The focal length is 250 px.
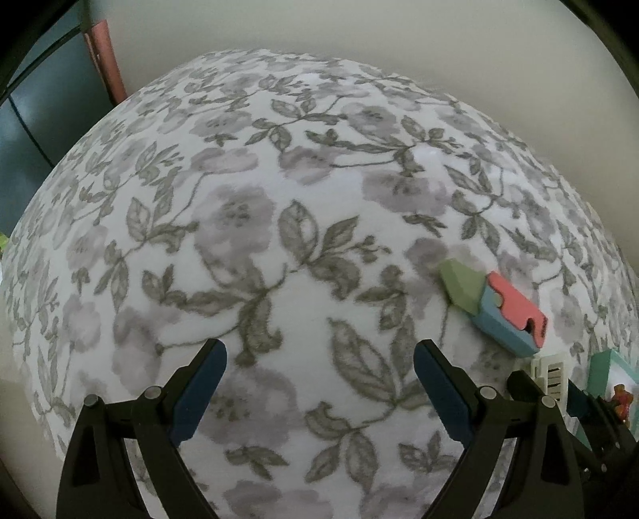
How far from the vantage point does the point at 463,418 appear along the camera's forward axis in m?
0.061

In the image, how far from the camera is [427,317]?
0.475 feet

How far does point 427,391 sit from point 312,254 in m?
0.106

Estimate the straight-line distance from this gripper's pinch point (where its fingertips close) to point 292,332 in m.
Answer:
0.017

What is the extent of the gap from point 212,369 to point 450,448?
0.149 meters

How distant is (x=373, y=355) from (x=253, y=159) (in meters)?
0.183

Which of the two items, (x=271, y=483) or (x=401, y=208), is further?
(x=401, y=208)

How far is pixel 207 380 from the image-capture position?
0.089 meters

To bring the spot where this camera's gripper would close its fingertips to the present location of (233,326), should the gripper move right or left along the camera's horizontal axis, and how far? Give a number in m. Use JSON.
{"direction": "left", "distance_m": 0.051}

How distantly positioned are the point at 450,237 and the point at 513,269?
0.069 m

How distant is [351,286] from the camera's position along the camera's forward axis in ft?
0.495

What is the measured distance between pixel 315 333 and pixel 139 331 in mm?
122

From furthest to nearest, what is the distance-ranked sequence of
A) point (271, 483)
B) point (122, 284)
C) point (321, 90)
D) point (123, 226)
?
point (321, 90), point (123, 226), point (122, 284), point (271, 483)

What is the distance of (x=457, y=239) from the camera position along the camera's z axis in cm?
16.8

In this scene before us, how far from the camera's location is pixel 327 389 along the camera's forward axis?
12.7 cm

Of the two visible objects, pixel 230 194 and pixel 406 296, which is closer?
pixel 406 296

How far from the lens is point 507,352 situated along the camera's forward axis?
13.4 centimetres

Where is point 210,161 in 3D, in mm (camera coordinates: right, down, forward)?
(-100, -105, 195)

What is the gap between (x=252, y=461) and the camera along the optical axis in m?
0.107

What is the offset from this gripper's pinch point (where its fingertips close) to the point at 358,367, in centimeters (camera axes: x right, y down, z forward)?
(2.3, 1.9, 0.2)

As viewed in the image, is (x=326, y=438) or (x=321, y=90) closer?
(x=326, y=438)

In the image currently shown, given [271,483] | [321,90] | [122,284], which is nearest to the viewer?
[271,483]

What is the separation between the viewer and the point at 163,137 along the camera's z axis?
0.216 metres

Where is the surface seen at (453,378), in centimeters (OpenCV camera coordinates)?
(5.1, 3.9, 7.6)

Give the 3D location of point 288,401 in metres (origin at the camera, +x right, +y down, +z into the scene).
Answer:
(-0.017, 0.071, 0.124)

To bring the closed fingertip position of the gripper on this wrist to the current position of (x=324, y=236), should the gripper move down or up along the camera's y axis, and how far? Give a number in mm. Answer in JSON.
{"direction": "up", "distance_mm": 60}

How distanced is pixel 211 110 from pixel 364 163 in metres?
0.208
